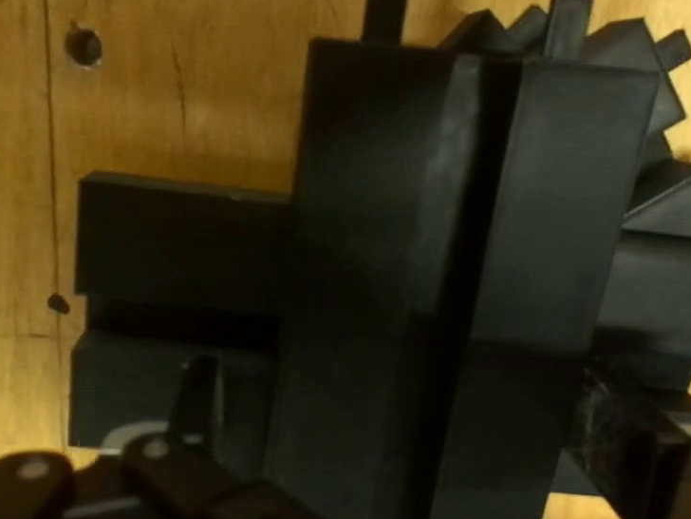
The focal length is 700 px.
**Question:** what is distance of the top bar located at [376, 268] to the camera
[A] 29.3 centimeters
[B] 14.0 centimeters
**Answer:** B

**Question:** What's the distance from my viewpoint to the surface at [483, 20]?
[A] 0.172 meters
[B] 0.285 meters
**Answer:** A

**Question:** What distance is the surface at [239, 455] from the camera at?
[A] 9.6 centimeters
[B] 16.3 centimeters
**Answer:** B

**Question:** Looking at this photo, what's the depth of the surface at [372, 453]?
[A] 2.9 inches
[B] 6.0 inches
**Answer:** B

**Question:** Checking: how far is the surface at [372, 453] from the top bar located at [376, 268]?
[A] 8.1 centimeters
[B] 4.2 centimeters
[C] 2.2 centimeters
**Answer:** B

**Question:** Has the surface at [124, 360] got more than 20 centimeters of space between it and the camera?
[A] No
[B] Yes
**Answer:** A

